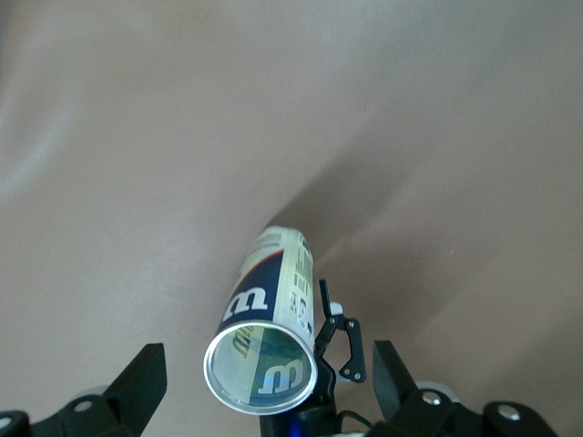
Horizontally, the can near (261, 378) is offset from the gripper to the left.
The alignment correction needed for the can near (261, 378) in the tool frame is 1 cm to the left and 6 cm down.
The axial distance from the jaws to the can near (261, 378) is 8 cm.
